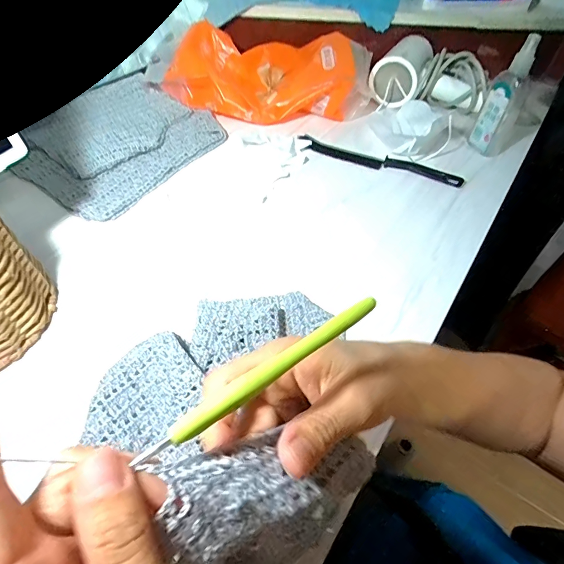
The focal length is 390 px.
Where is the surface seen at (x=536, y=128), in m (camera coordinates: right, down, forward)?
(0.407, -0.245, 0.626)

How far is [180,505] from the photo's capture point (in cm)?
13.1

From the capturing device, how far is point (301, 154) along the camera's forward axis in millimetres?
536

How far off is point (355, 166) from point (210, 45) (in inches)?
11.63

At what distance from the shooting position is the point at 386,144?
540mm

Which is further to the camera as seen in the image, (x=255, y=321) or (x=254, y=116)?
(x=254, y=116)

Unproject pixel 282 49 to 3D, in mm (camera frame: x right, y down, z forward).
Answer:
(0, -382, 644)

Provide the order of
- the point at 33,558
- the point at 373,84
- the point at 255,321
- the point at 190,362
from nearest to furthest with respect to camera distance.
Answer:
the point at 33,558 < the point at 190,362 < the point at 255,321 < the point at 373,84

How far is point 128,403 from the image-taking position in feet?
0.965

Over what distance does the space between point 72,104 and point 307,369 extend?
59.0 centimetres

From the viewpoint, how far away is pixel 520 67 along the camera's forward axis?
493 mm

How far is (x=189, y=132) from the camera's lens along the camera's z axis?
556 millimetres

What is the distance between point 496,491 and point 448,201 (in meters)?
0.415

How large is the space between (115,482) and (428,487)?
20.98 inches

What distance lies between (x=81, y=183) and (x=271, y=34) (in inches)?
17.10

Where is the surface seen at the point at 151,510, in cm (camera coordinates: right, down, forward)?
(-4.3, 7.6, 13.0)

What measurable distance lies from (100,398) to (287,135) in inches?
16.59

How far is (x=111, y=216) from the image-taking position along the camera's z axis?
0.438 metres

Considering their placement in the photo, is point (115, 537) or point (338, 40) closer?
point (115, 537)

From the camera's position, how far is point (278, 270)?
491mm

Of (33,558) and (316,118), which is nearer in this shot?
(33,558)

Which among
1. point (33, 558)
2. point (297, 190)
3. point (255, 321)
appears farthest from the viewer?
point (297, 190)

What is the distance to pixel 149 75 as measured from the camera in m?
0.611
